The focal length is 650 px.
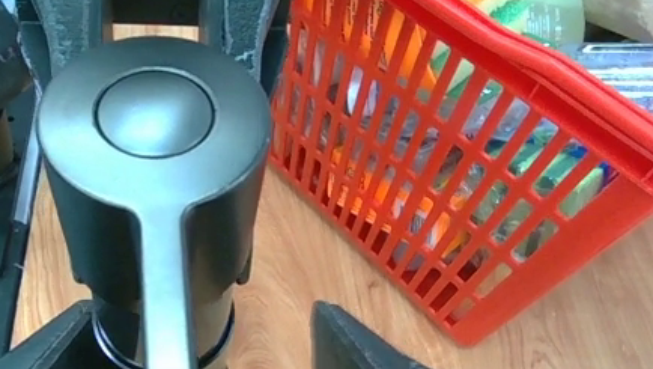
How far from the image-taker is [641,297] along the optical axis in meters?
0.545

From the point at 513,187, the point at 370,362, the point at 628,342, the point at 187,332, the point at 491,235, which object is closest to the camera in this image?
the point at 187,332

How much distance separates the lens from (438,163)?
38.5cm

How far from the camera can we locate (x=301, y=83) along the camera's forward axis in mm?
443

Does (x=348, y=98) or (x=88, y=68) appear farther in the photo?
(x=348, y=98)

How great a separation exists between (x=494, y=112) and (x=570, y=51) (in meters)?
0.095

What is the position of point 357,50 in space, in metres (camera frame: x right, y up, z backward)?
(0.016, 0.076, -0.388)

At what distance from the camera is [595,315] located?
0.523 metres

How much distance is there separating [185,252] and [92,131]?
0.066 ft

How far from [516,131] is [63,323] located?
0.258 m

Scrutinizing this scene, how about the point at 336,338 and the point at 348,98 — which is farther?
the point at 348,98

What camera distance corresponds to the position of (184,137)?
0.264 ft

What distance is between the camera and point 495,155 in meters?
0.360

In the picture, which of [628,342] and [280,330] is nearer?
[280,330]

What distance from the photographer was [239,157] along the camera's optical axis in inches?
3.17

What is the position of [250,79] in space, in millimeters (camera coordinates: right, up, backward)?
(-10, 14, -88)

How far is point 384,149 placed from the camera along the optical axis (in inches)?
16.27

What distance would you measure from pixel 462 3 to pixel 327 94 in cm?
14.0

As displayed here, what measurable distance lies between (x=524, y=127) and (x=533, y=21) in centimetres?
15.1

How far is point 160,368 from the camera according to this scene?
0.070 meters

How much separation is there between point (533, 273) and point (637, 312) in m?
0.206

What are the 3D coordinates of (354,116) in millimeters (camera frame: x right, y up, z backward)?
(15, 41, -417)

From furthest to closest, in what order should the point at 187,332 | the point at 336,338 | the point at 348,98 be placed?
the point at 348,98
the point at 336,338
the point at 187,332
